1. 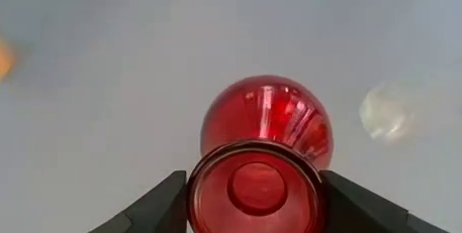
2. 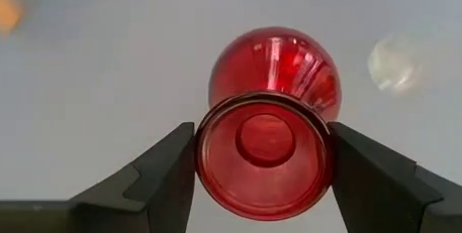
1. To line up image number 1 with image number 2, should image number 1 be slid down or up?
Up
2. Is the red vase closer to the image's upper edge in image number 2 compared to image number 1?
Yes
